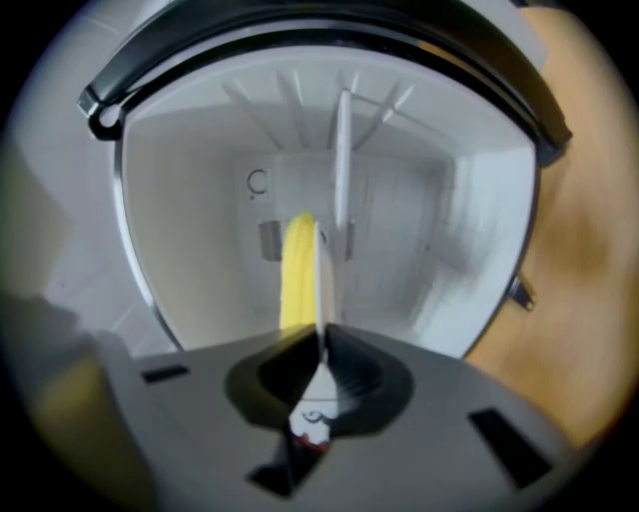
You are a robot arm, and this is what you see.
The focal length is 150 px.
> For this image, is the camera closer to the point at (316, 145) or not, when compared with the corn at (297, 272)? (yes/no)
no
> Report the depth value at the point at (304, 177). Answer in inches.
9.9 inches
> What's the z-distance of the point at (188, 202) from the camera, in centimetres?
14.4 centimetres
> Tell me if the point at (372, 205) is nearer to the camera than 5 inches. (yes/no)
no
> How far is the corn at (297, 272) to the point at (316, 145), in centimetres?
19.7 centimetres
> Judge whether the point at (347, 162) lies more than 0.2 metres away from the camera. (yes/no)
no
